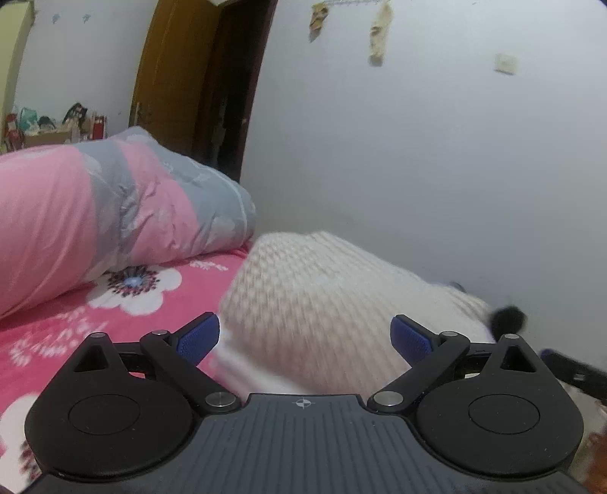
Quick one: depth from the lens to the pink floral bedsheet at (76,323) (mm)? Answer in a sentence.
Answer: The pink floral bedsheet at (76,323) is at a depth of 366 millimetres.
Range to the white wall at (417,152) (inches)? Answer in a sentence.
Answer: The camera is separated from the white wall at (417,152) by 44.2 inches.
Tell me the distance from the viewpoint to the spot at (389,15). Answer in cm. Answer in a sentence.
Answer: Along the camera's viewing axis, the spot at (389,15) is 101.5 centimetres out.
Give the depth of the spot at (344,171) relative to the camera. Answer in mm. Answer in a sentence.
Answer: The camera sees the spot at (344,171) at a depth of 1380 millimetres.
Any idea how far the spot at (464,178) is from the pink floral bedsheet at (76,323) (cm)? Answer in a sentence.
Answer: The distance from the spot at (464,178) to the pink floral bedsheet at (76,323) is 131.1 centimetres.
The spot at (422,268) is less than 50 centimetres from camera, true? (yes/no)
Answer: no
